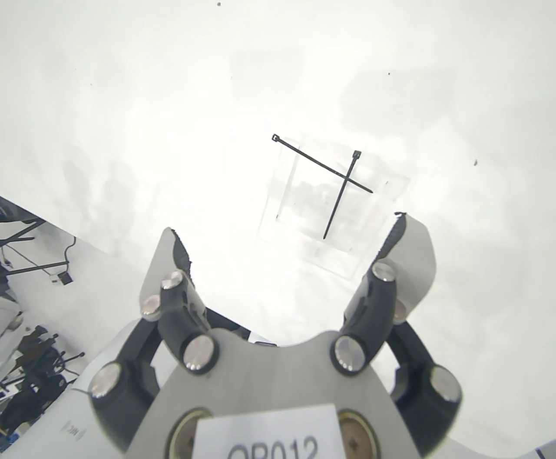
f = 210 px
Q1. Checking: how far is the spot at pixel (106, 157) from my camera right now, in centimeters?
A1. 27.3

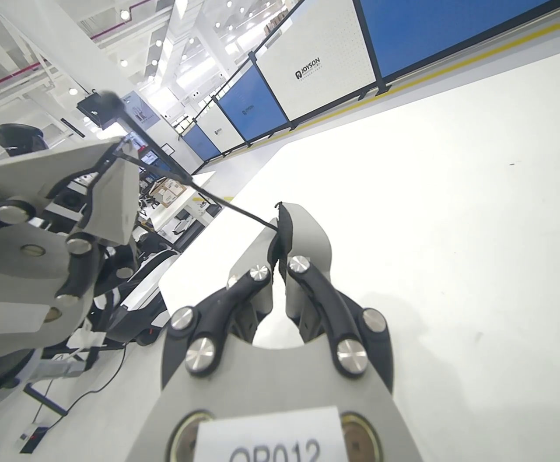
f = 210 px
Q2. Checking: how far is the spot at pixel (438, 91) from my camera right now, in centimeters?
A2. 147.2

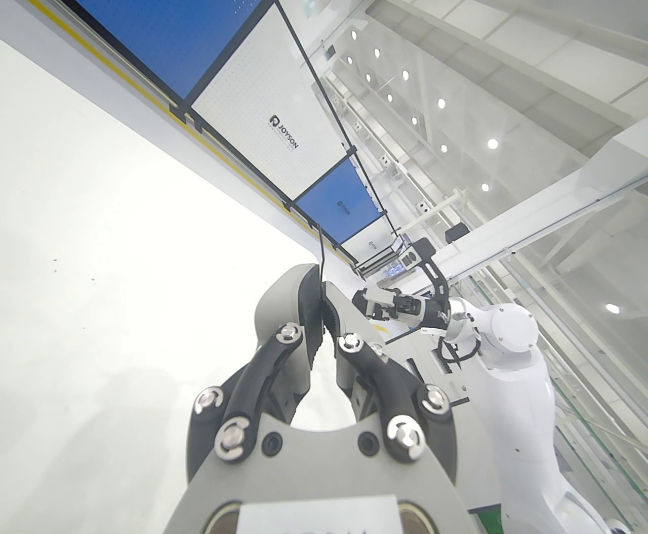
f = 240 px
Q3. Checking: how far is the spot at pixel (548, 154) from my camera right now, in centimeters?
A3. 317.4

